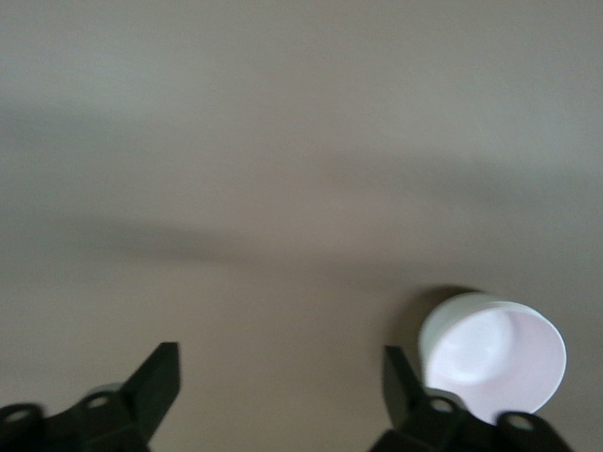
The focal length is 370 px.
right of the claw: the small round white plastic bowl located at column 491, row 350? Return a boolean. True
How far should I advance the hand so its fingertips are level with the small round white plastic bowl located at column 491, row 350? Around 15.3 cm.
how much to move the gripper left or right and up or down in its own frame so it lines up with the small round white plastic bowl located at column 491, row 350 Right by 17.6 cm / down by 5.8 cm.
